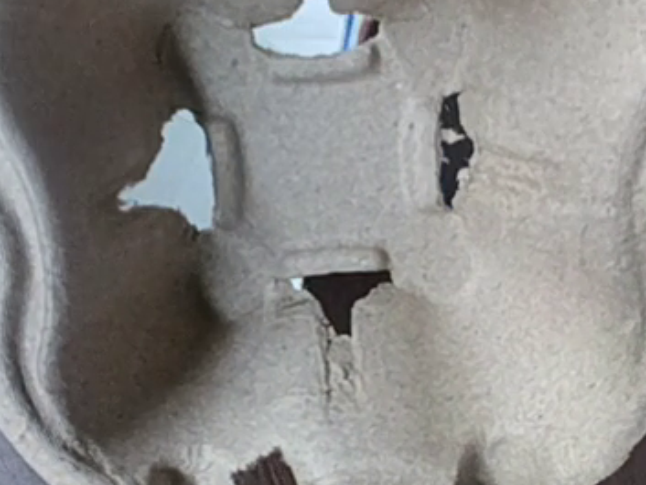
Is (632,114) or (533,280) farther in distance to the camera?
(533,280)

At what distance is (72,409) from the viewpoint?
7.8 cm

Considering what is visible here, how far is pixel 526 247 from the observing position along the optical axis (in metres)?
0.089

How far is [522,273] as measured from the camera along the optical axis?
91mm

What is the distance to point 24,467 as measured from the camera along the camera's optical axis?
405mm

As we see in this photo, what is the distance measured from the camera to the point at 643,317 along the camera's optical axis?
0.249ft

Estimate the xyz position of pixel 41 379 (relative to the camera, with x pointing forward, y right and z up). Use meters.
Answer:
(0.074, -0.037, -0.018)

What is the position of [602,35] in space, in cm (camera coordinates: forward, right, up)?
(6.9, 3.5, 2.6)

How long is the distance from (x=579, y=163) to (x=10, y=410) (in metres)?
0.082

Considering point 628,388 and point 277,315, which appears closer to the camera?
point 628,388

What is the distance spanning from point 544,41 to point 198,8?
1.93 inches

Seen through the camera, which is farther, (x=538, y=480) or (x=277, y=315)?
(x=277, y=315)

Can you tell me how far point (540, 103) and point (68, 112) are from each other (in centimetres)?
6.4

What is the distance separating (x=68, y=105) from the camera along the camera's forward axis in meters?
0.077

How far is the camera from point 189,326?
0.338ft

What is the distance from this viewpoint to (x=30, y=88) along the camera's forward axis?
70mm

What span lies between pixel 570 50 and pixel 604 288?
0.106 ft

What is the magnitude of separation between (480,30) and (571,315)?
0.143ft

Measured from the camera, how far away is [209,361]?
0.337 ft

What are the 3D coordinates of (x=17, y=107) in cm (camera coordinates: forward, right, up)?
(6.8, -3.7, 1.6)
